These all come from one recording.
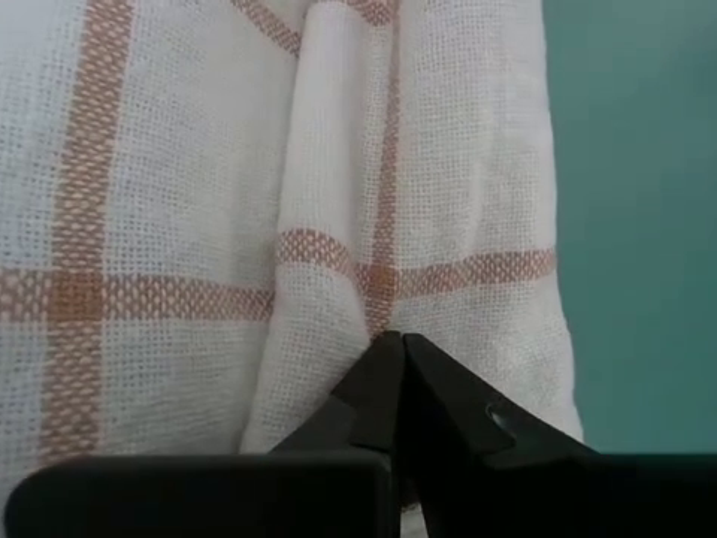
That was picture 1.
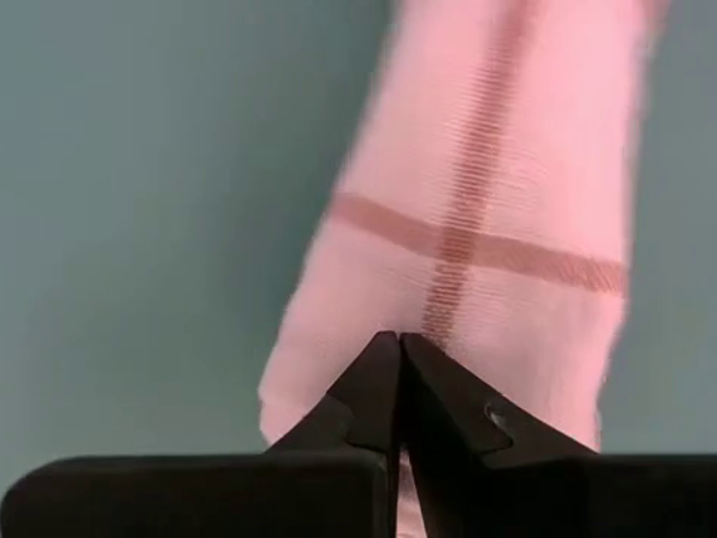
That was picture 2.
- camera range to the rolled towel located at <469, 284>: 0.107 meters
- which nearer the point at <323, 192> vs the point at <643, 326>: the point at <323, 192>
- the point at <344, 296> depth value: 0.107 meters
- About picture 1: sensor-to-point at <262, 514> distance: 0.036 meters
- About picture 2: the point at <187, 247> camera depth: 0.127 meters
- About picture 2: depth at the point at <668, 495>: 0.036 meters
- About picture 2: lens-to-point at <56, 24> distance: 0.118 meters
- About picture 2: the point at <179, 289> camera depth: 0.127 meters
